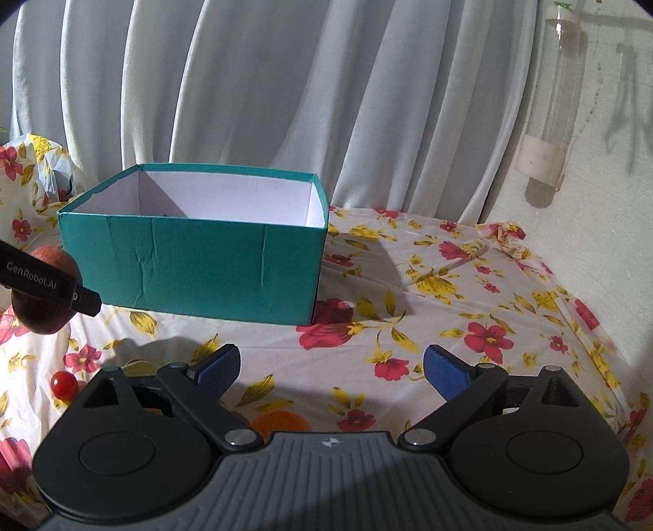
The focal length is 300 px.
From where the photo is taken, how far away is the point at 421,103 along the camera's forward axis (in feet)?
1.669

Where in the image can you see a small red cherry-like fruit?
(63, 384)

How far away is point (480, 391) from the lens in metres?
0.072

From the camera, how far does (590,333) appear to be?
1.181 feet

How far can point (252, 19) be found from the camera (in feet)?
1.238

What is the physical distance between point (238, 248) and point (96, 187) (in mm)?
226

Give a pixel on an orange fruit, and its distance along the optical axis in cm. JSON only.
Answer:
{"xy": [282, 421], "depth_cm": 18.0}

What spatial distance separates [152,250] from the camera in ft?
0.797

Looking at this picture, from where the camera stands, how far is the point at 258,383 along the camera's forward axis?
0.780 feet

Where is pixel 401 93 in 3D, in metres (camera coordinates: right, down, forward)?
(0.135, -0.347, 0.498)

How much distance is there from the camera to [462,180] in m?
0.644

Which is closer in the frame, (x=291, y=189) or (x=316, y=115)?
(x=291, y=189)

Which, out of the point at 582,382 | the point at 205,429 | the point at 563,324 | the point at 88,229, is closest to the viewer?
the point at 205,429

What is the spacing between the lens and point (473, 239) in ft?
1.951

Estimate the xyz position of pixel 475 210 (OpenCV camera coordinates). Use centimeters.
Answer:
(35.7, -15.9, 68.3)

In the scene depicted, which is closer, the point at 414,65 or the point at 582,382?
the point at 582,382

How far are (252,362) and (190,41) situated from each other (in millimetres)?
540

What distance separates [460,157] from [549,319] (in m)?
0.401

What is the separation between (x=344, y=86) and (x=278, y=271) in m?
0.415
